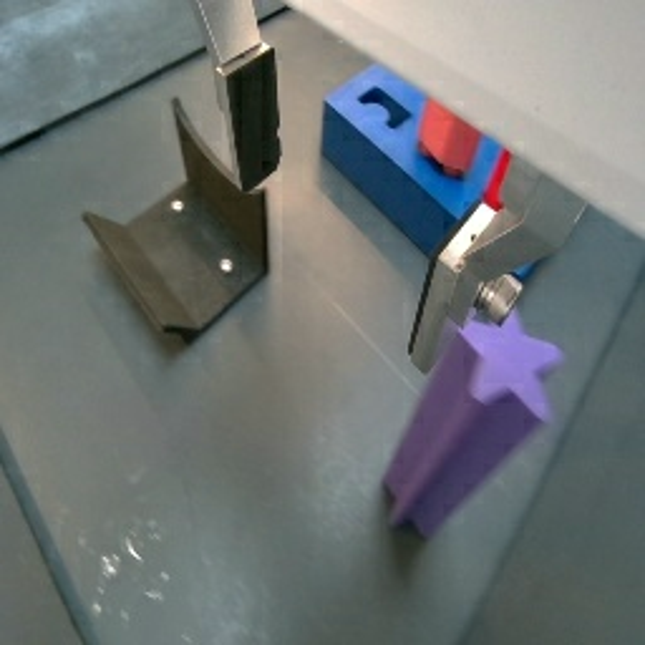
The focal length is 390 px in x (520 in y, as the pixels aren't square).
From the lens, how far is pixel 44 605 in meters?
0.225

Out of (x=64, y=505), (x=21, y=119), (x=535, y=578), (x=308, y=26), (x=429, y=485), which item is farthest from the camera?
(x=308, y=26)

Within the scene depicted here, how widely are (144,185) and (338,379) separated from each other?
0.823 ft

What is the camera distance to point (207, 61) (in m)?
0.500

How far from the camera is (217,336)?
0.327m

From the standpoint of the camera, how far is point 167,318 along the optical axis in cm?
29.8

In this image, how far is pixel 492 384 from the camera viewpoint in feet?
0.495

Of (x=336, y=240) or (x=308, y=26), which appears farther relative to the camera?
(x=308, y=26)

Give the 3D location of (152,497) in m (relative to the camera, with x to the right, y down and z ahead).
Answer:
(-0.112, 0.091, 0.269)

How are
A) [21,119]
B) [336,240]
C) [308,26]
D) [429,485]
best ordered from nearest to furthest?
[429,485] < [336,240] < [21,119] < [308,26]

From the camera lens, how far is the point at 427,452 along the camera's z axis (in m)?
0.200

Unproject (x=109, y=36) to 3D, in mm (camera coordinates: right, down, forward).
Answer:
(-237, -248, 450)

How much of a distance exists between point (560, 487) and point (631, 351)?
12.3cm

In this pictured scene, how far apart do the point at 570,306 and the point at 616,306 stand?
0.046 metres

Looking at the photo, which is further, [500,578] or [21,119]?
[21,119]

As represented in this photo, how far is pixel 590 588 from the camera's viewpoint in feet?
0.720

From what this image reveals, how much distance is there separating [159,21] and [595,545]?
22.60 inches

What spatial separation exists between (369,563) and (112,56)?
0.484 m

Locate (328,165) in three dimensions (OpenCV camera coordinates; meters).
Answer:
(0.015, -0.129, 0.428)

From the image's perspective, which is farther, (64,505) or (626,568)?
(64,505)

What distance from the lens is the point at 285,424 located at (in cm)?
29.8

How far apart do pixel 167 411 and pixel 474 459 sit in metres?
0.218

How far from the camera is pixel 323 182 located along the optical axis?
1.363 feet
